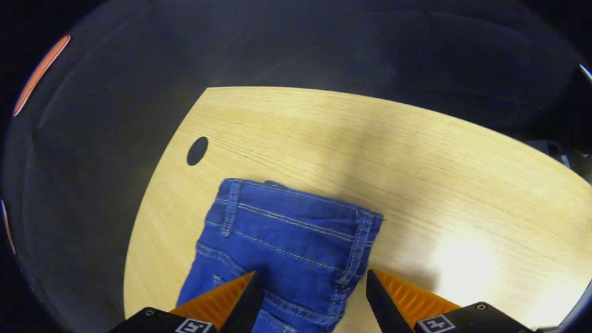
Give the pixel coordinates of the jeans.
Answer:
[287,242]

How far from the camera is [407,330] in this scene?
4.4 centimetres

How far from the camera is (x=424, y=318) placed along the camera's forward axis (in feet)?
0.155

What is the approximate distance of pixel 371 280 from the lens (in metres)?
0.106

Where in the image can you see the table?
(445, 163)

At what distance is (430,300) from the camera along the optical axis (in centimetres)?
6.2
